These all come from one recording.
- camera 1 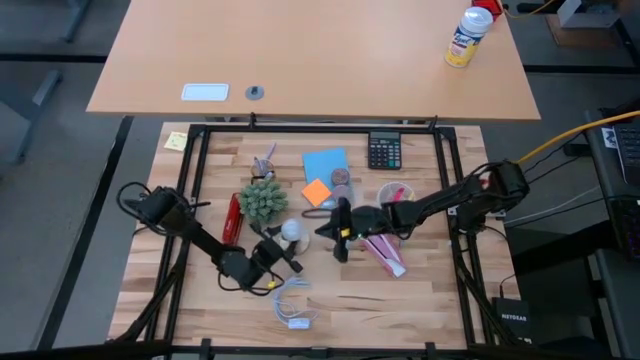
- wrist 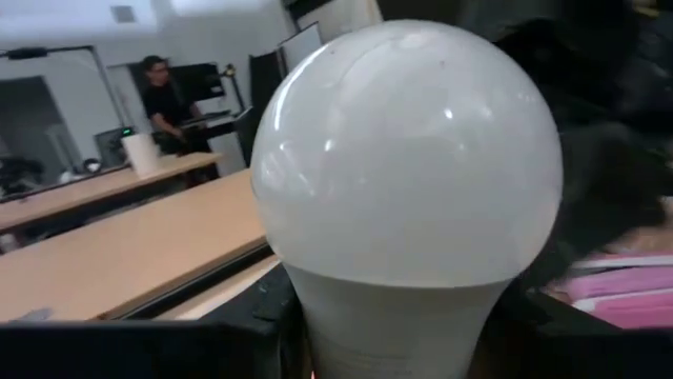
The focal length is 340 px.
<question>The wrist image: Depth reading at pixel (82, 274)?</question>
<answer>roughly 65 centimetres</answer>
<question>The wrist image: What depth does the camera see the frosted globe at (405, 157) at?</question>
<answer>roughly 6 centimetres</answer>
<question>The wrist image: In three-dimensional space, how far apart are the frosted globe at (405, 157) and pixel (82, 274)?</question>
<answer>roughly 79 centimetres</answer>
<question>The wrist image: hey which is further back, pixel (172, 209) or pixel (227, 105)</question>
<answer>pixel (227, 105)</answer>
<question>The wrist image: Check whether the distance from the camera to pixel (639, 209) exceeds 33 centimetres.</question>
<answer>no</answer>
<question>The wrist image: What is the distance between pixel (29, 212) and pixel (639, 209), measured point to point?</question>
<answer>roughly 241 centimetres</answer>
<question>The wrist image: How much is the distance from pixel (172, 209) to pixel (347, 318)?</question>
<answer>roughly 106 centimetres</answer>
